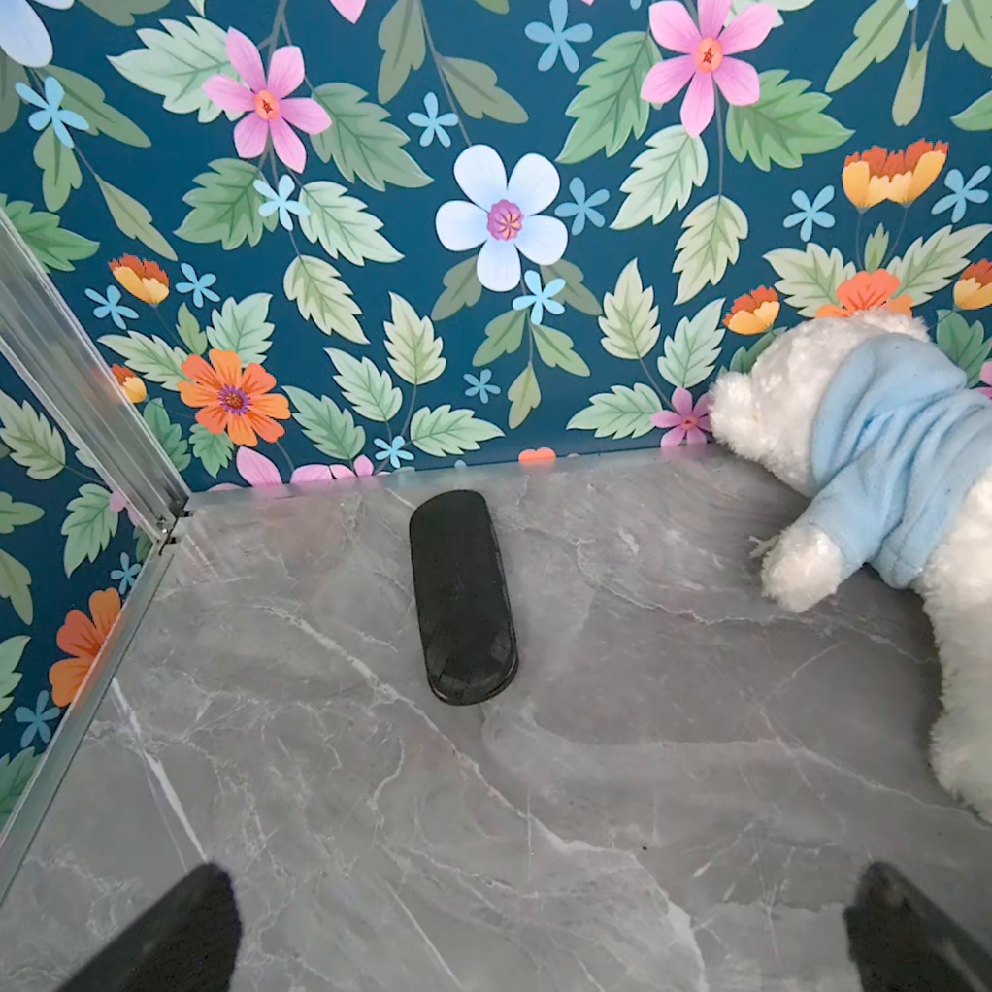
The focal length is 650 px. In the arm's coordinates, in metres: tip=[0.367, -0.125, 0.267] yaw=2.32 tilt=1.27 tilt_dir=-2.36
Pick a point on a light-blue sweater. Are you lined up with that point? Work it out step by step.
Light-blue sweater: pixel (910, 436)
Where the gripper would land if lowered straight down: below the image
Offset right in the image ~ 0.185 m
Offset up in the image ~ 0.258 m
Image right, in the arm's axes = (cos(yaw), sin(yaw)) = (cos(2.32), sin(2.32)) = (-0.681, 0.732)
Image up, in the arm's axes = (-sin(yaw), cos(yaw)) = (-0.732, -0.681)
Move = offset right * image right + offset up * image up = 0.185 * (-0.681, 0.732) + 0.258 * (-0.732, -0.681) = (-0.315, -0.040) m
Target = tip + move = (0.367, -0.125) + (-0.315, -0.040) = (0.052, -0.165) m
Distance to move = sqrt((-0.315)**2 + (-0.040)**2) = 0.318 m
Lined up (within 0.02 m)? 0.318 >= 0.02, so no
